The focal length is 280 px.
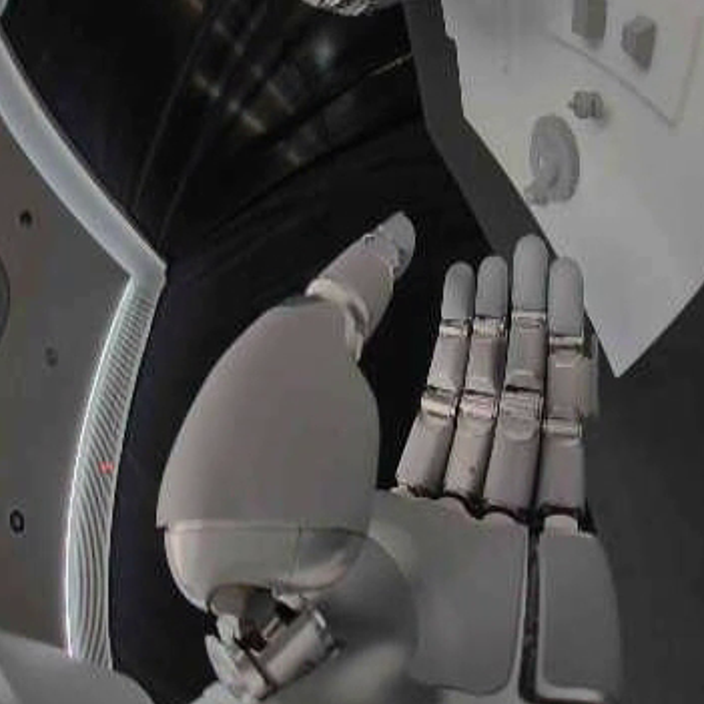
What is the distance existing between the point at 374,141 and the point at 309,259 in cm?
53.3

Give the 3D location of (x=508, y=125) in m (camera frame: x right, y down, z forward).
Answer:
(0.156, -0.188, 0.214)

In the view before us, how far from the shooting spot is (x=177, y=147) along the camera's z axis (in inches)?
43.64

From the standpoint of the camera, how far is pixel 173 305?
1.399 m

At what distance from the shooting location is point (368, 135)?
1045 millimetres

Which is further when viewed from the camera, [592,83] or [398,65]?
[398,65]

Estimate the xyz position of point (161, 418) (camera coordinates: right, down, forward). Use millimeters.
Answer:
(-899, 251, 1122)

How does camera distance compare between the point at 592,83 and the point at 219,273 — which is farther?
the point at 219,273

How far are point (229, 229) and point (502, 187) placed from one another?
4.657 ft

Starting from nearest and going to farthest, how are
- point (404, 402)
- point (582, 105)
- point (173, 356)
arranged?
1. point (582, 105)
2. point (404, 402)
3. point (173, 356)

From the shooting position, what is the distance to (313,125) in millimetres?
1035

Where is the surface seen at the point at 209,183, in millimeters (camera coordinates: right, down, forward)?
(-776, -704, 1263)

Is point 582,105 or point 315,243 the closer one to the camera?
point 582,105

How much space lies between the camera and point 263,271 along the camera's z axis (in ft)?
3.545

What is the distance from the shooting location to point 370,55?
0.796m

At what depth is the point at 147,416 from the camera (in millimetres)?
1192

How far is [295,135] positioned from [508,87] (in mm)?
1132

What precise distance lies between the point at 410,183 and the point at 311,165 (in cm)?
54.1

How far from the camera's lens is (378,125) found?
1.008 meters

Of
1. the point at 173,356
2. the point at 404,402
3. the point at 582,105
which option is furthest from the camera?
the point at 173,356

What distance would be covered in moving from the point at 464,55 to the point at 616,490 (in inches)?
17.44

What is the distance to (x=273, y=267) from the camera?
106.0 cm

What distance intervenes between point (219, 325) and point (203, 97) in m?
0.837
